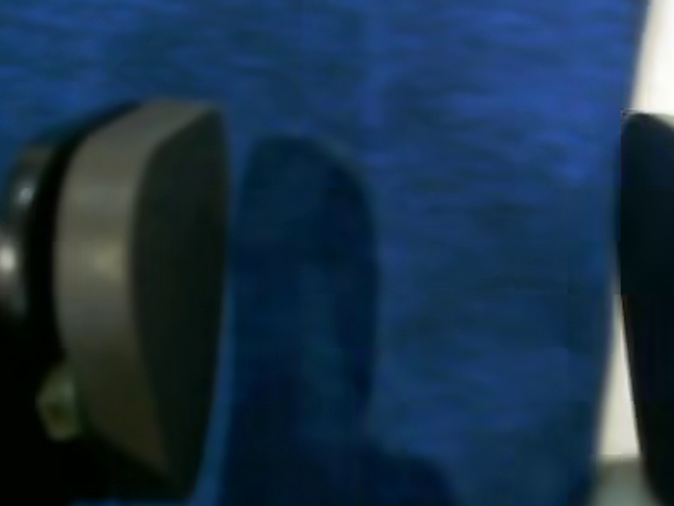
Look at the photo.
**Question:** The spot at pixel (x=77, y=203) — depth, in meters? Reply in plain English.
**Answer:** From where the picture was taken, the spot at pixel (x=77, y=203) is about 0.086 metres away.

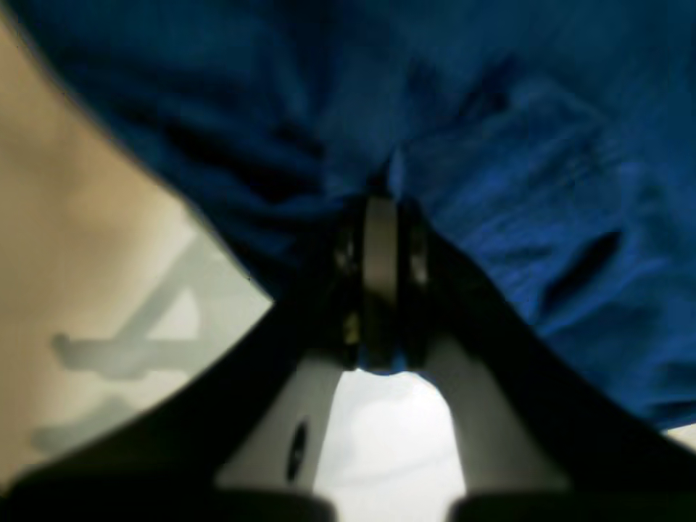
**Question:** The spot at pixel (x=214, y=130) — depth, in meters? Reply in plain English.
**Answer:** From where the picture was taken, the spot at pixel (x=214, y=130) is about 0.126 metres away.

